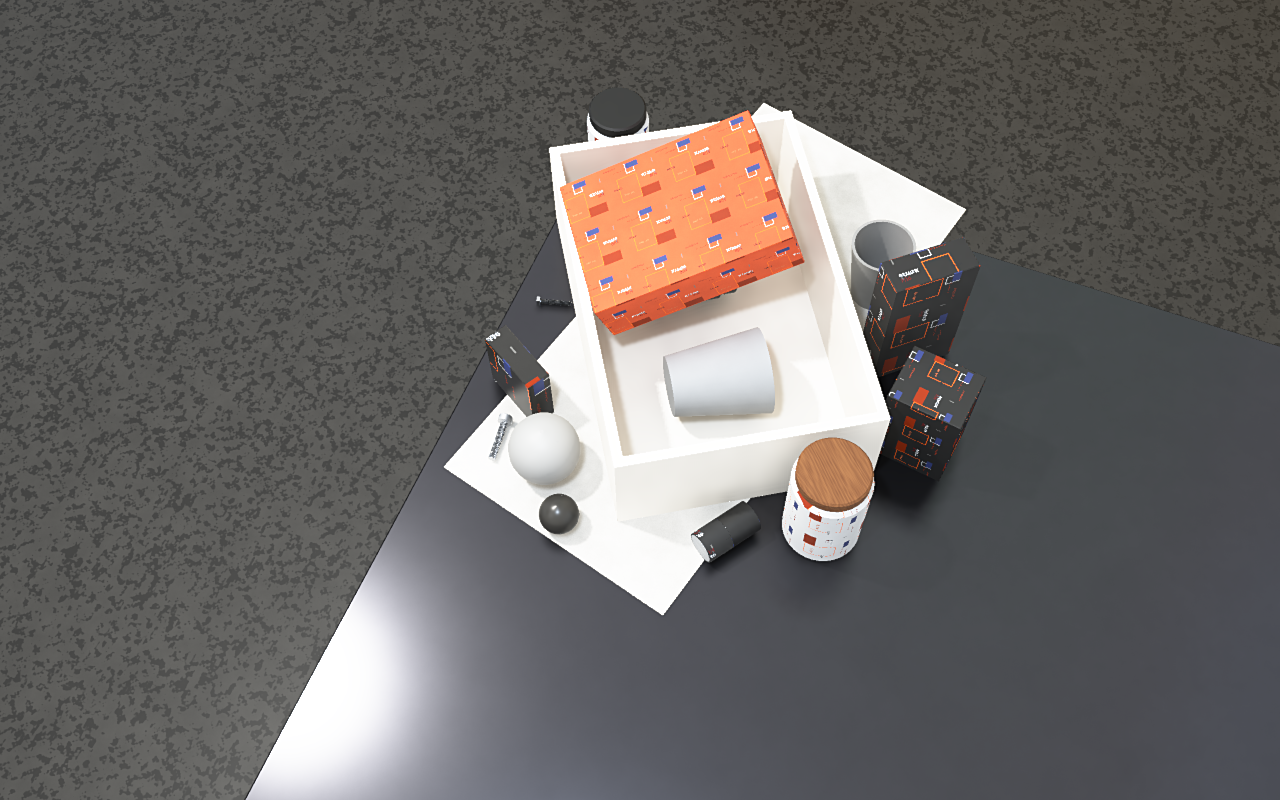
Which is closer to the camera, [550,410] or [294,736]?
[294,736]

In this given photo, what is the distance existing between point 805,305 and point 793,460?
231mm

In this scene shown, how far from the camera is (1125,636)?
1.271 metres

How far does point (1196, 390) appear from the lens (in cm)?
140.0

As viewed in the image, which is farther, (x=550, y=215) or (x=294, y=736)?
(x=550, y=215)

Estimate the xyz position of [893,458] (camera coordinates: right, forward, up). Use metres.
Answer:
(0.256, 1.360, -0.059)

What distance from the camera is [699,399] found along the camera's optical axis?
1.325m

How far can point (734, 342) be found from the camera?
1.334m

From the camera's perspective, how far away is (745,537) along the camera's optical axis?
51.27 inches

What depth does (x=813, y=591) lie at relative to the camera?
129.6 cm

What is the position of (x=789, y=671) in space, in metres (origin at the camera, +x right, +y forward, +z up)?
(0.139, 1.258, -0.253)

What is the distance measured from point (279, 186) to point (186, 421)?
498 millimetres

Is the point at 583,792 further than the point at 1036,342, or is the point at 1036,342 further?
the point at 1036,342

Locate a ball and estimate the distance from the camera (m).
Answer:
(558, 514), 1.295 m

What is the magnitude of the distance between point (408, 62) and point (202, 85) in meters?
0.397

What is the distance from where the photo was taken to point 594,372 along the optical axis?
1.283 meters

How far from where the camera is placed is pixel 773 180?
1297 millimetres

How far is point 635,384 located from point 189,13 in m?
1.739
